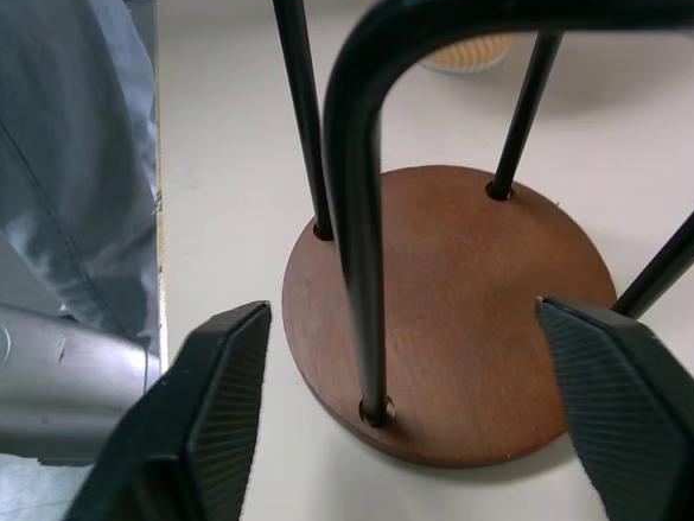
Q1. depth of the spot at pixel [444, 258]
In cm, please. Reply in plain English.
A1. By my estimate, the spot at pixel [444, 258] is 16.2 cm from the camera.

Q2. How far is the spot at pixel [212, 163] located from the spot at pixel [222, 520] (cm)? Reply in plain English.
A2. The real-world distance between the spot at pixel [212, 163] and the spot at pixel [222, 520] is approximately 16.2 cm.

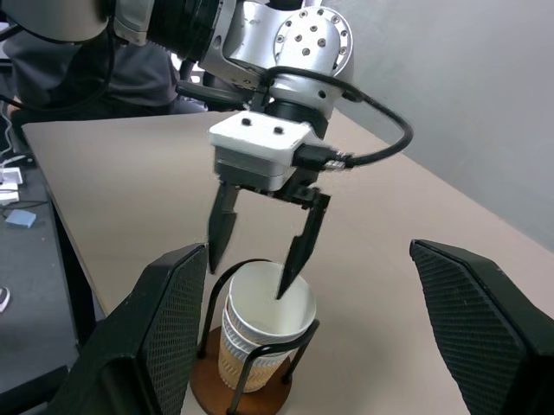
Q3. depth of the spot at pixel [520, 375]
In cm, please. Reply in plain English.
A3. By my estimate, the spot at pixel [520, 375] is 6.0 cm from the camera.

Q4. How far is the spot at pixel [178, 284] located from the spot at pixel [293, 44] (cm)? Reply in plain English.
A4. The real-world distance between the spot at pixel [178, 284] and the spot at pixel [293, 44] is approximately 20.3 cm.

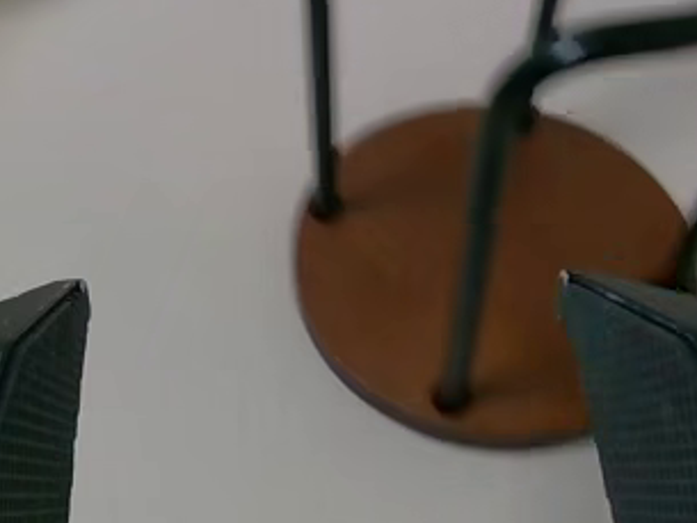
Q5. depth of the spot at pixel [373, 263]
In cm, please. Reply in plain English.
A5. By my estimate, the spot at pixel [373, 263] is 24.3 cm from the camera.

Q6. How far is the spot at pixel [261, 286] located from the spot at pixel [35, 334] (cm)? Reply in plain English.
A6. The real-world distance between the spot at pixel [261, 286] and the spot at pixel [35, 334] is approximately 16.5 cm.

